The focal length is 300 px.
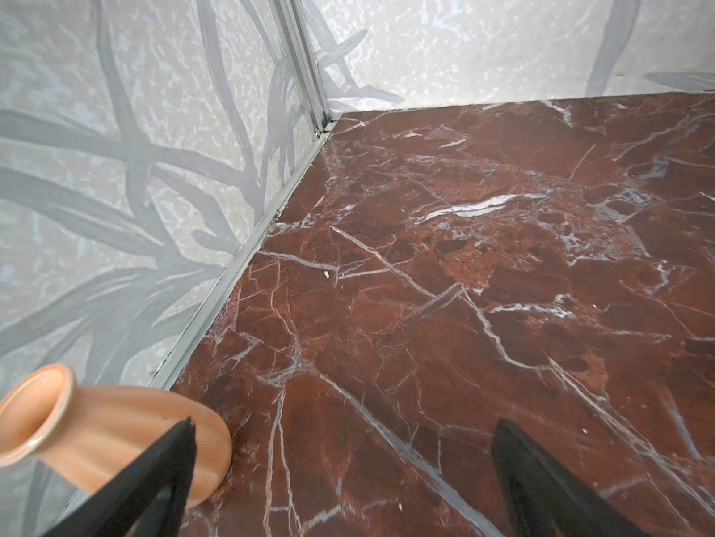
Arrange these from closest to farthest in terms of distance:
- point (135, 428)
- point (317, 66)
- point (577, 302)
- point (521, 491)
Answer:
1. point (521, 491)
2. point (135, 428)
3. point (577, 302)
4. point (317, 66)

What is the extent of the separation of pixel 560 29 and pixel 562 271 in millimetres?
289

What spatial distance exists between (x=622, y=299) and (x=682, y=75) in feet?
0.98

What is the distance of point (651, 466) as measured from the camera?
172mm

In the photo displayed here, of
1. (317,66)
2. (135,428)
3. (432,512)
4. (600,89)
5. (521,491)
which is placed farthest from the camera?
(317,66)

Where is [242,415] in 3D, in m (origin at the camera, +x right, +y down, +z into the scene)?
(-0.091, 0.109, 0.233)

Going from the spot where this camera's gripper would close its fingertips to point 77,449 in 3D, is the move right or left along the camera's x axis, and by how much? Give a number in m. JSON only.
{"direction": "left", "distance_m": 0.120}

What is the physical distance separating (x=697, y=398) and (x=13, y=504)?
49.4 centimetres

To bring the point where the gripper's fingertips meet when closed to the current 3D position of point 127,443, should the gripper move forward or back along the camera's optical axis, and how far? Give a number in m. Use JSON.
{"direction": "forward", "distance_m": 0.048}

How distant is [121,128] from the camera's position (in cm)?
27.2

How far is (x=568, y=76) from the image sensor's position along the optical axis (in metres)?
0.38

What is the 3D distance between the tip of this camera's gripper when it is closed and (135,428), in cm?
12.2

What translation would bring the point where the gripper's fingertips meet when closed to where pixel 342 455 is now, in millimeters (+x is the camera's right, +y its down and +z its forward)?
(-6, 68, 110)

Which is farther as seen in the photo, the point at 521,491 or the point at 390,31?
the point at 390,31

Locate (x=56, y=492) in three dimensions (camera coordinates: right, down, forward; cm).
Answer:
(-27.1, 18.8, 25.6)

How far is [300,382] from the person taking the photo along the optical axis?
239 mm

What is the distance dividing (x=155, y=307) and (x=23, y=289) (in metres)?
0.11

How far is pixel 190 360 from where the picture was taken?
0.28 m

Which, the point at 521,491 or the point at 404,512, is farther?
the point at 404,512

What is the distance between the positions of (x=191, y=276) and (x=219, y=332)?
115 millimetres

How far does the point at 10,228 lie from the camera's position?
0.709 feet

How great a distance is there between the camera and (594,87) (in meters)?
0.38

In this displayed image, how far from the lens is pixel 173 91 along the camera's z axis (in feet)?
1.02

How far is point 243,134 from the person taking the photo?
1.325ft

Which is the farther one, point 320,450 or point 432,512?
point 320,450

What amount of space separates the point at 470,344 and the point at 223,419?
200mm

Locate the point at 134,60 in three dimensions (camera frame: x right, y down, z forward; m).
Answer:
(-0.212, -0.184, 0.273)
